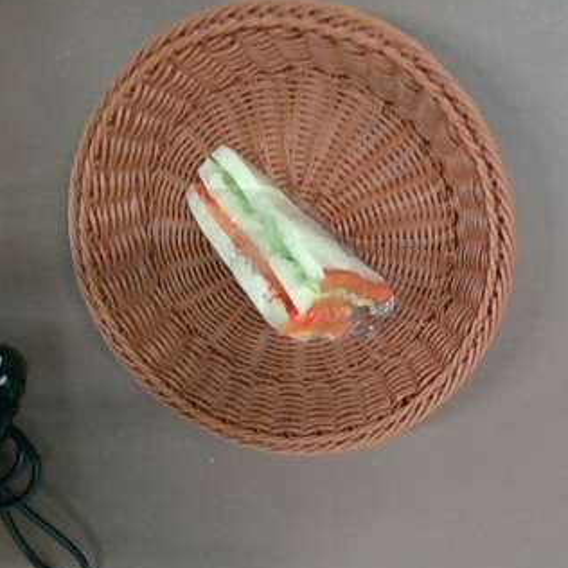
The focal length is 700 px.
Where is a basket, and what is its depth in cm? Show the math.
Pixel: (319, 90)
Opposite edges: (71, 225), (513, 225)
Apparent size = 513 - 71 = 442 px
Actual size ≈ 28.9 cm
Depth = focal length * actual size / apparent size = 700 * 28.9 / 442 = 45.8 cm
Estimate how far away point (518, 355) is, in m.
0.513
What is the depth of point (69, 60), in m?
0.484
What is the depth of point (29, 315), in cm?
54.4
